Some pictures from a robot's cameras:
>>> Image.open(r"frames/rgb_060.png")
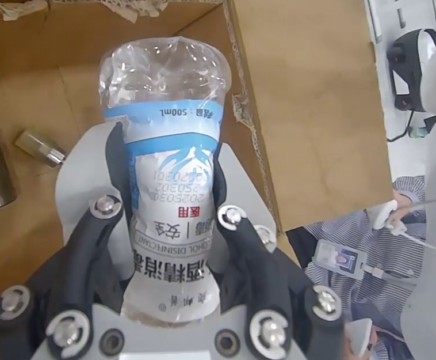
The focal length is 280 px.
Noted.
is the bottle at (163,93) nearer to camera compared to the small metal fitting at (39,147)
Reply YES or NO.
YES.
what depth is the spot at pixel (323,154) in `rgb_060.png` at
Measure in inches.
10.9 inches.
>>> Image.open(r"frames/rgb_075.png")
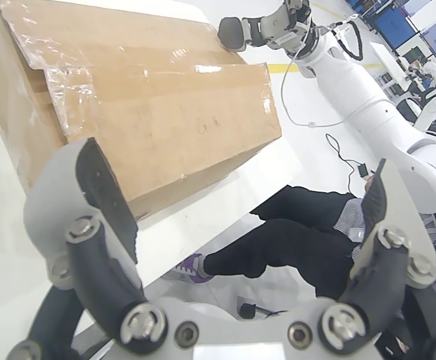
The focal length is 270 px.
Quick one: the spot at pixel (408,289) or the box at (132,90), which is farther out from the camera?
The box at (132,90).
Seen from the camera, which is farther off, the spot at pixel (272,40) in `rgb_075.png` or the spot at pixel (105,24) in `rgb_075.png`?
The spot at pixel (272,40) in `rgb_075.png`.
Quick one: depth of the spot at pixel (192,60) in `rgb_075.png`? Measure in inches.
13.9 inches.
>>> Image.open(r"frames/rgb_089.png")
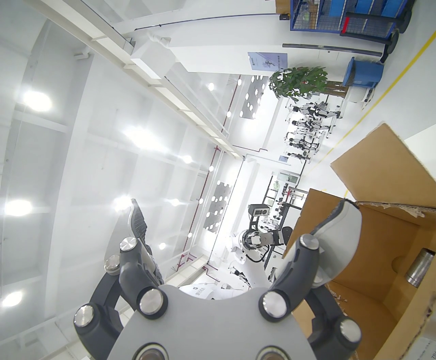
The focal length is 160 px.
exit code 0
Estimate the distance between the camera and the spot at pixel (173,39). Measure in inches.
107.6 inches.
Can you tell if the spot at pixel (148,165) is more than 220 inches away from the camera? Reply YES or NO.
NO.
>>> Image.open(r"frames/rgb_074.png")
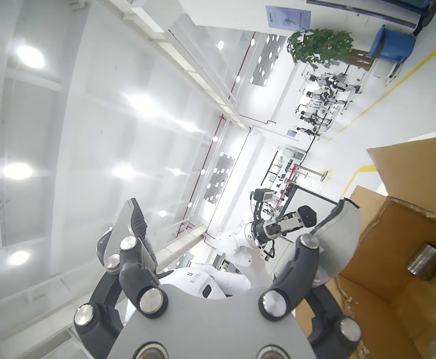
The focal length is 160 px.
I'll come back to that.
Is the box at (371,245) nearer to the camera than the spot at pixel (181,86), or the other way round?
The box at (371,245).
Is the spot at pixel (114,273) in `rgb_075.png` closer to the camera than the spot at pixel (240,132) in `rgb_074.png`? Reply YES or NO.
YES.
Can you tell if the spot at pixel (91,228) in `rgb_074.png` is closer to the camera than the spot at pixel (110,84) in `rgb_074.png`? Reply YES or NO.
NO.
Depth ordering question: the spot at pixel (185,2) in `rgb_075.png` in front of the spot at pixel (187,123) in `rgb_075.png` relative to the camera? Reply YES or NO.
NO.
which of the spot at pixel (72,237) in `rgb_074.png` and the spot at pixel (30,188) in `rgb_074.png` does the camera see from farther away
The spot at pixel (72,237) in `rgb_074.png`.
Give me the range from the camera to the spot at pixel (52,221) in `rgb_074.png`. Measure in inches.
107.8 inches.
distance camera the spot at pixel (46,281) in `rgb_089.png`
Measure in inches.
103.3 inches.
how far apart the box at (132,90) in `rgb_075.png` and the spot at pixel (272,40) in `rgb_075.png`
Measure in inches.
10.2 inches.
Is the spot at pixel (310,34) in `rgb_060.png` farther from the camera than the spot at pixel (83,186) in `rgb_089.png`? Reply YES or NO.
NO.
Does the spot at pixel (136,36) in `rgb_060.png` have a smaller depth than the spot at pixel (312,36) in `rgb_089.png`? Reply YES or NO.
YES.
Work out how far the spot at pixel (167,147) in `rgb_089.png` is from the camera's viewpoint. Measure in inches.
167.8 inches.
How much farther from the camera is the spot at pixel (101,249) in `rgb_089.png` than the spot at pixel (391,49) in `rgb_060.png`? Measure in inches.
30.6 inches.
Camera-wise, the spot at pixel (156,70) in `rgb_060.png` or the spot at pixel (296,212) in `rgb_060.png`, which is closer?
The spot at pixel (156,70) in `rgb_060.png`.
